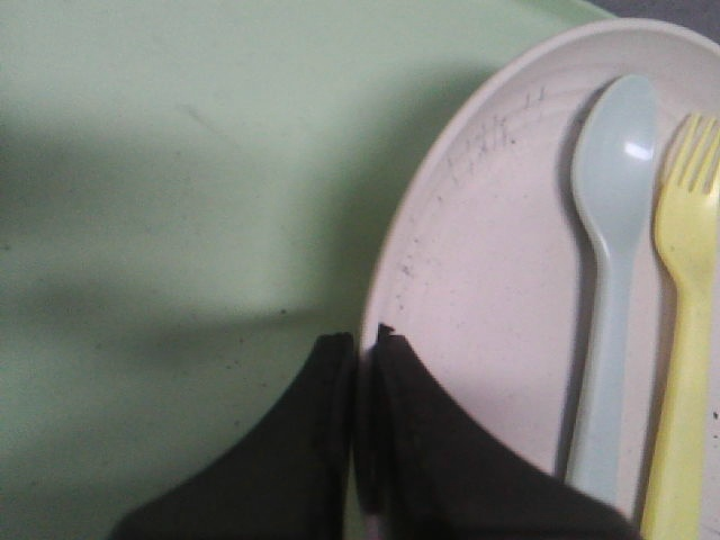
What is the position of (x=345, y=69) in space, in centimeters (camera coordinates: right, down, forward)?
(-0.5, -5.8, 18.3)

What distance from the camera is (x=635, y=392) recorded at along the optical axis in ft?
0.649

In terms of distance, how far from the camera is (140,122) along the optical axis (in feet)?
0.461

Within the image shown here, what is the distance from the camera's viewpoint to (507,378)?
17.1 centimetres

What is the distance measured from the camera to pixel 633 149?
0.188 m

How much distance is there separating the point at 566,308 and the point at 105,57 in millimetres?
156

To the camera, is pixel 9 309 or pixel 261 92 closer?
pixel 9 309

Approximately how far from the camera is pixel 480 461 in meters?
0.071

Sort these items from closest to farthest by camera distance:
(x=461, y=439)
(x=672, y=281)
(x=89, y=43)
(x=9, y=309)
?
(x=461, y=439) < (x=9, y=309) < (x=89, y=43) < (x=672, y=281)

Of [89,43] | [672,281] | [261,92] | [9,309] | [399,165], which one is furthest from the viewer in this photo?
[672,281]

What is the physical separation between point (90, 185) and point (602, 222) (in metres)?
0.154

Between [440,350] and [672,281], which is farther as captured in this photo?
[672,281]

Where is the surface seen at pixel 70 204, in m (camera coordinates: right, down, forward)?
(-0.066, -0.009, 0.127)

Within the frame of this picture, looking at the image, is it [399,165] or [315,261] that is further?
[399,165]

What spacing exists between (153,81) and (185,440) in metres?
0.090

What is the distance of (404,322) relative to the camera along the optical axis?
148 mm

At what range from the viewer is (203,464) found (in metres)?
0.129

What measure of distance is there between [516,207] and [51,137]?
131 mm

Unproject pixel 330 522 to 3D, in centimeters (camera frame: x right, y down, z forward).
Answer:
(-0.4, 3.4, 6.9)

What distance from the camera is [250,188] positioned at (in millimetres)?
153

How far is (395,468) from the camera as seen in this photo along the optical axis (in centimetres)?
8.1

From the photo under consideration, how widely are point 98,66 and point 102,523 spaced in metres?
0.105

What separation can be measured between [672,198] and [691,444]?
0.284 ft
